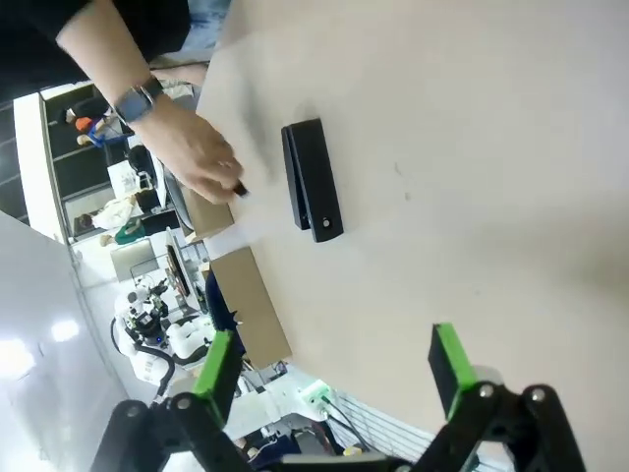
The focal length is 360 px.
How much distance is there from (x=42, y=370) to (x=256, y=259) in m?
3.442

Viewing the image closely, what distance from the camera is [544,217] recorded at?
0.574 ft

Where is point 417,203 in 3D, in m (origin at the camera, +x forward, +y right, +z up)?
(0.265, 0.079, 0.031)

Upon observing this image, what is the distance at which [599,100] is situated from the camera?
12.3cm

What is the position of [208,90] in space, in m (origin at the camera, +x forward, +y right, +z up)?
(0.600, -0.197, 0.283)

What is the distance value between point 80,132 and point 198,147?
19.394 feet

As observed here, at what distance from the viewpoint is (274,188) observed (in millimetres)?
488

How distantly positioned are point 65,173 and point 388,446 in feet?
21.045

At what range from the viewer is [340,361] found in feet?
1.644

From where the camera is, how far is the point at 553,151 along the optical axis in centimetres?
15.7

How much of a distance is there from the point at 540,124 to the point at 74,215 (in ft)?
21.448

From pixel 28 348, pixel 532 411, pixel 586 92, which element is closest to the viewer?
pixel 532 411

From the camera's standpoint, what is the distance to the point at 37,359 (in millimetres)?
2609

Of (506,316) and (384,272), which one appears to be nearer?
(506,316)

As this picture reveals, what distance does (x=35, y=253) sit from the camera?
366.4 cm

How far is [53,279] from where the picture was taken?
4040mm

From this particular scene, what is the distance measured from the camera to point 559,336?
0.610 ft

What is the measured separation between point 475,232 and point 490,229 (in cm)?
1.4

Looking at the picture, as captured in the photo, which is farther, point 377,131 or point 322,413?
point 322,413

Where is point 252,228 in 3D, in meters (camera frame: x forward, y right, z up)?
(0.634, -0.113, 0.025)

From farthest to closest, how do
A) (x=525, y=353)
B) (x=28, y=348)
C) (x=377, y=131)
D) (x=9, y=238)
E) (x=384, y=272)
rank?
(x=9, y=238) → (x=28, y=348) → (x=384, y=272) → (x=377, y=131) → (x=525, y=353)

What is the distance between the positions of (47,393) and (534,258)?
12.511 ft

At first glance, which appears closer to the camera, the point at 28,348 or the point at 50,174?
the point at 28,348
